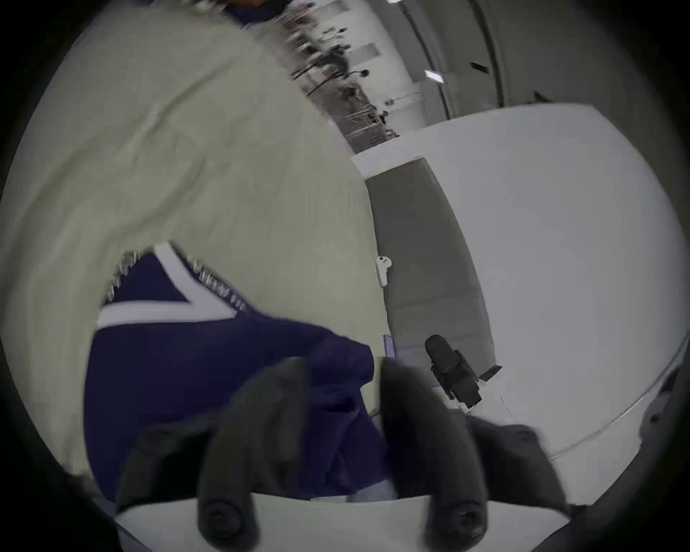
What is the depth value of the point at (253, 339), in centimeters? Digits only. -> 19.6
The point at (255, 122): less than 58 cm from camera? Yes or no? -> yes
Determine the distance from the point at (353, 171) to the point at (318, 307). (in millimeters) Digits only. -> 774
